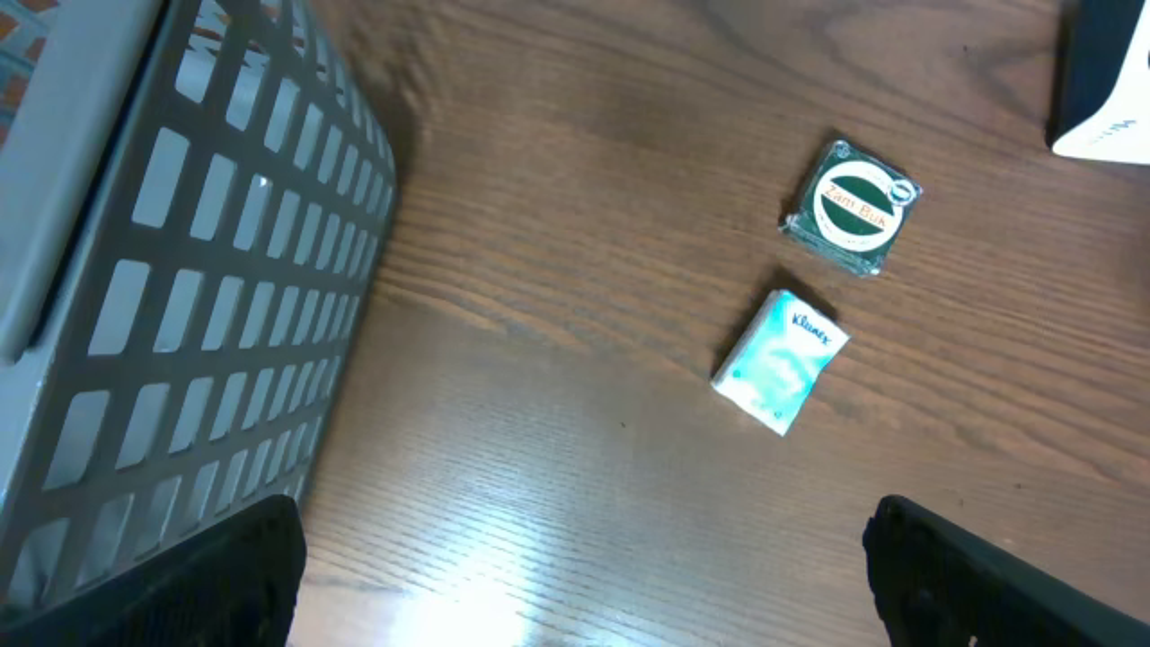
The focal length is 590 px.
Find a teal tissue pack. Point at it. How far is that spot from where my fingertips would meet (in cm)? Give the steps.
Where the fingertips would meet: at (574, 531), depth ≈ 9.5 cm
Teal tissue pack: at (793, 340), depth ≈ 34.8 cm
Ahead = object depth - fingertip depth = 34.8 - 9.5 = 25.3 cm
Right of the fingertips ≈ 12.8 cm
Down from the fingertips ≈ -2.4 cm
Distance = √(ahead² + right² + down²) = √(25.3² + 12.8² + (-2.4)²) = 28.5 cm
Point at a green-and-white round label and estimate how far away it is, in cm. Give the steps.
Location: (859, 200)
Opposite edges: (816, 184), (898, 225)
Span in pixels = √((898 - 816)² + (225 - 184)²) = 92 px
Physical span ≈ 5.6 cm
Depth = focal length × physical span / span in pixels = 590 × 5.6 / 92 = 35.9 cm
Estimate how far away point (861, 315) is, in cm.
37.9
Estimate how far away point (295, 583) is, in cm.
9.7
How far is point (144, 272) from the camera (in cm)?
16.0
